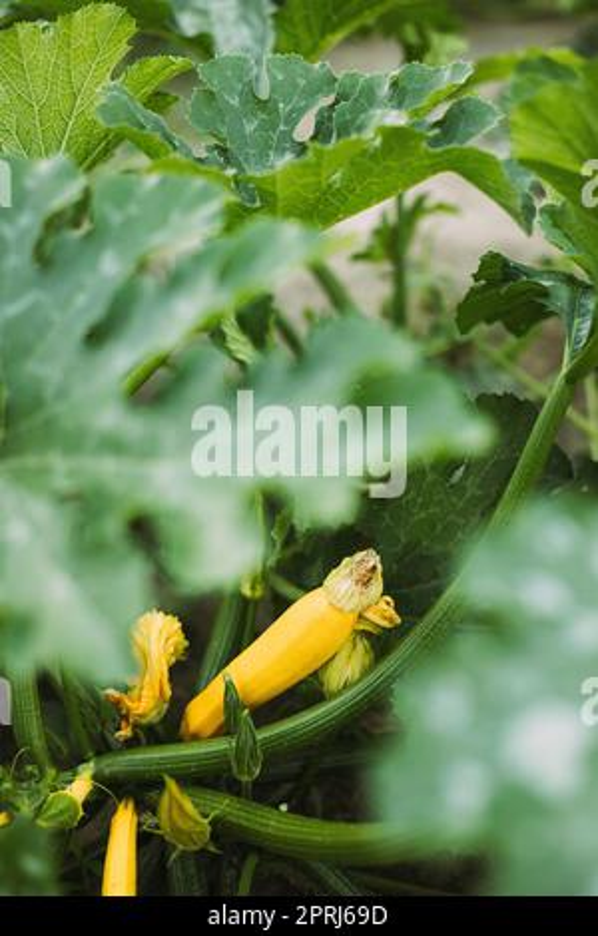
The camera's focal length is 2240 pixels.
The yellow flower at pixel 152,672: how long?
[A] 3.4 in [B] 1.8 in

[A] 3.4 in

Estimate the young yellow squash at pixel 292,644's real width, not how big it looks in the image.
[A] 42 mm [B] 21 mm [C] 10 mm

[A] 42 mm

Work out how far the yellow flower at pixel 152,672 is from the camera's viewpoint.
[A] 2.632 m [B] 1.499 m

[B] 1.499 m

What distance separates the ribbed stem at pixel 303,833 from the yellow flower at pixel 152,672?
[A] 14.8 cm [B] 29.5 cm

[A] 14.8 cm

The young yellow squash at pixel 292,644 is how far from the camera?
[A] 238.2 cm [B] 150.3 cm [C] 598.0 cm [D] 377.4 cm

[B] 150.3 cm

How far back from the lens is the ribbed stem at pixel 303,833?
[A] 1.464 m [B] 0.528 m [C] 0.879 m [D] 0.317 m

[A] 1.464 m

